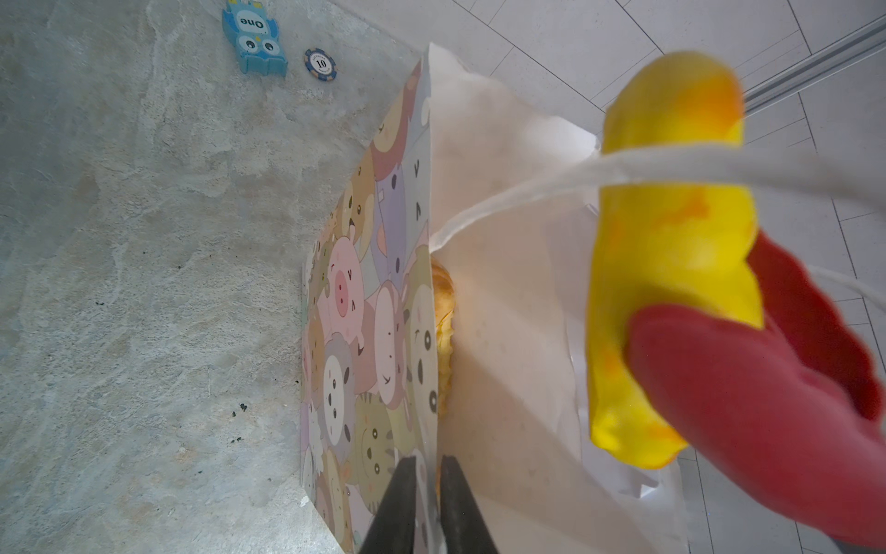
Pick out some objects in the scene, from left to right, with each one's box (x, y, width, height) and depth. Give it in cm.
- blue owl toy: [222, 0, 66, 76]; 33.4 cm
- poker chip: [304, 48, 33, 33]; 38.4 cm

